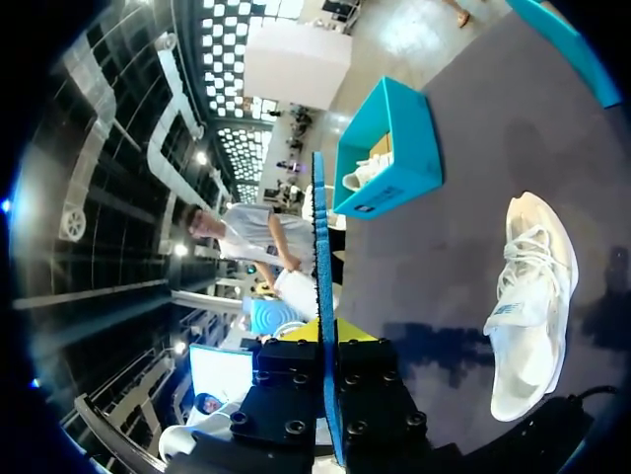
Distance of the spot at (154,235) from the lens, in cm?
around 435.0 cm
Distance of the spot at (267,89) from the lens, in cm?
around 432.5 cm
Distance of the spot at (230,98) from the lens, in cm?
around 477.2 cm
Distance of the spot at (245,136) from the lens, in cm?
around 619.6 cm
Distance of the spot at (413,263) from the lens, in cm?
around 47.5 cm
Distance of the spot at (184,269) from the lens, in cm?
around 600.8 cm
